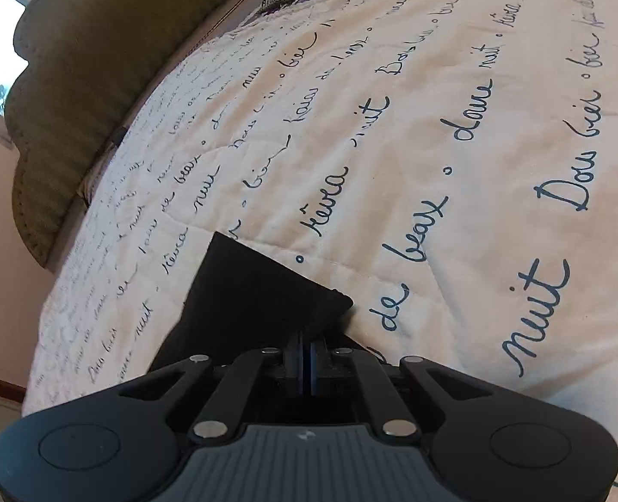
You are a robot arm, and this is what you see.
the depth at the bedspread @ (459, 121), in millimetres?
157
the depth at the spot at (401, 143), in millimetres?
178
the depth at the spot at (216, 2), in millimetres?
1220
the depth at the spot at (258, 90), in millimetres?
305
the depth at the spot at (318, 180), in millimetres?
204
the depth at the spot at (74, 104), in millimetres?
979
